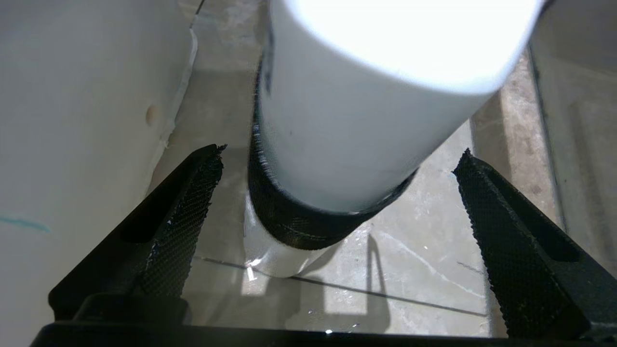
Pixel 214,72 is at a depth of 31.3 cm.
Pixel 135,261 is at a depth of 6.9 cm.
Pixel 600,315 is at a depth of 6.3 cm.
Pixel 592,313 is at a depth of 6.3 cm.
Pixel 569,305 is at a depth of 6.5 cm.
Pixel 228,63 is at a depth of 32.2 cm.
